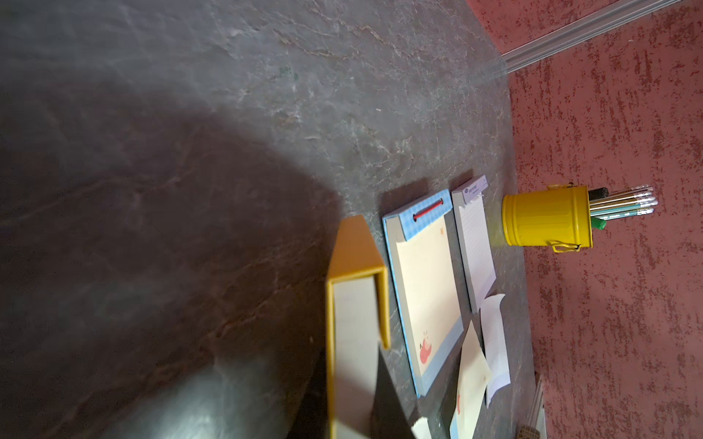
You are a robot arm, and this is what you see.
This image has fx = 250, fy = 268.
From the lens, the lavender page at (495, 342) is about 0.365 meters away.
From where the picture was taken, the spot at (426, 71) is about 0.263 meters away.
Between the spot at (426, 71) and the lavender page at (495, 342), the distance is 0.362 meters.
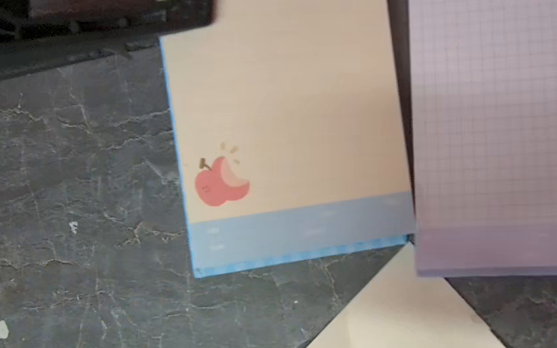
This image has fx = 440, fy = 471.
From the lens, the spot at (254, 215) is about 0.172 meters away.
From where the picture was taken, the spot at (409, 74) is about 0.198 meters away.
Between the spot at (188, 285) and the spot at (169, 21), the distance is 0.106 meters.
